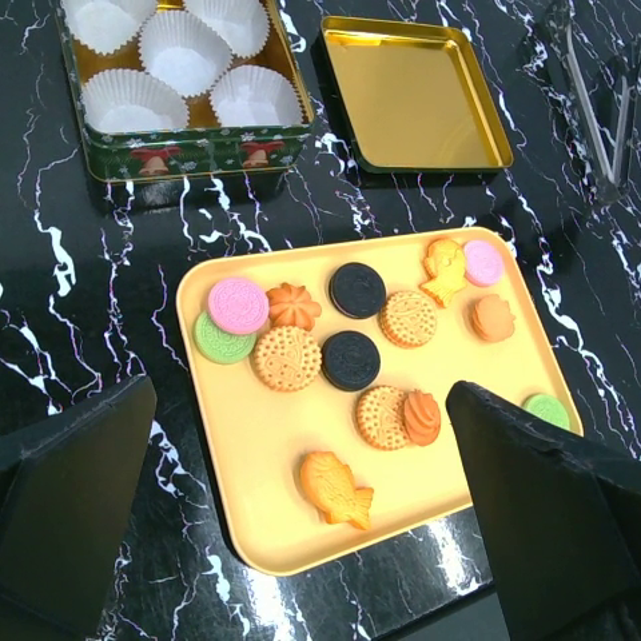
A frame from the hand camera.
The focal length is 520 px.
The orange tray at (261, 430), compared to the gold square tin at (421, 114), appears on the left side in the image.
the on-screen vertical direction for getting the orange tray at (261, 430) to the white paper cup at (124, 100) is up
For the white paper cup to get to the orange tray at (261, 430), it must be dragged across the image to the right.
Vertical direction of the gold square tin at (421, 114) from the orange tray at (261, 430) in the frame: up
